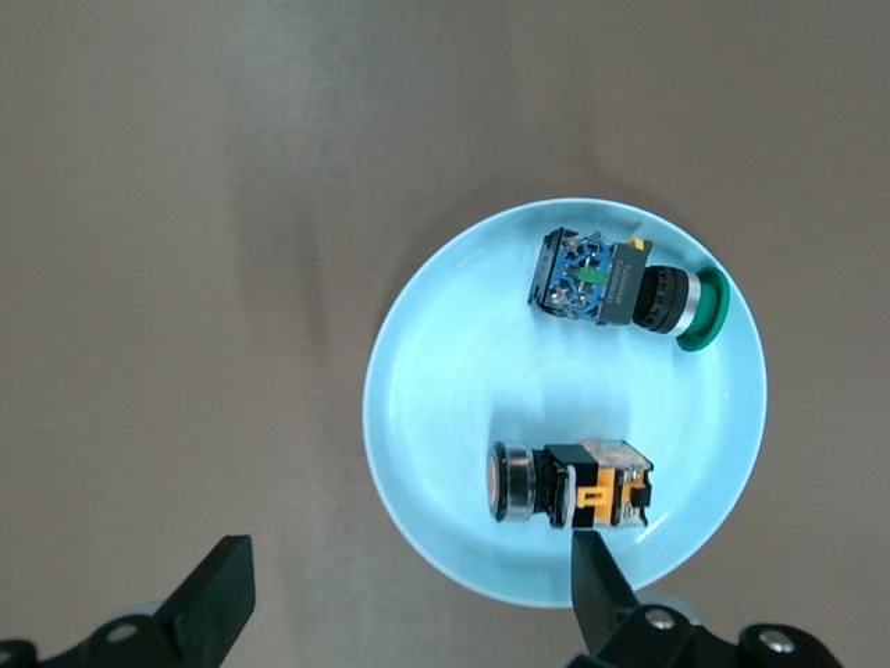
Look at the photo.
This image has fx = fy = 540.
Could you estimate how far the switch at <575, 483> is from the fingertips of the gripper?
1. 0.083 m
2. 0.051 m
1.
